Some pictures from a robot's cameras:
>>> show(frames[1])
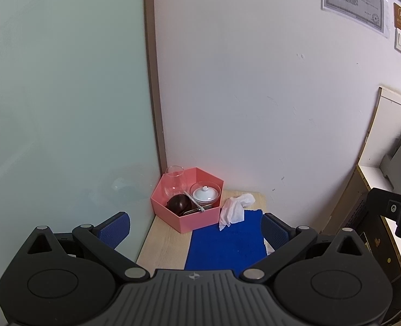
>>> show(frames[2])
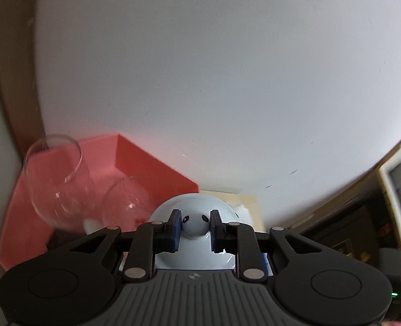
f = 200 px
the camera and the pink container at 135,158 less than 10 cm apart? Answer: no
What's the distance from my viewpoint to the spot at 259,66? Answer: Approximately 21 cm.
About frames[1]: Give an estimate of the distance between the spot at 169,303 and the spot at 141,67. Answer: ~62 cm
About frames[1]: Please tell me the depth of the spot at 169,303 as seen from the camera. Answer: Roughly 5 cm.
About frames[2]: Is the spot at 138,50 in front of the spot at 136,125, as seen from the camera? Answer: yes
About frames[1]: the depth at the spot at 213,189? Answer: Estimated at 78 cm.
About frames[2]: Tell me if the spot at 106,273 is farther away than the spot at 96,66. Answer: no
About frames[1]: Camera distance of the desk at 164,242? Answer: Looks like 64 cm.
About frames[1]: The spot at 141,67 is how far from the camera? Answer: About 54 cm from the camera.
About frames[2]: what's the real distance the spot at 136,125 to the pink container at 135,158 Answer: Roughly 4 cm in a straight line.
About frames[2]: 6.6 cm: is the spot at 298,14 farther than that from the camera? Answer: yes
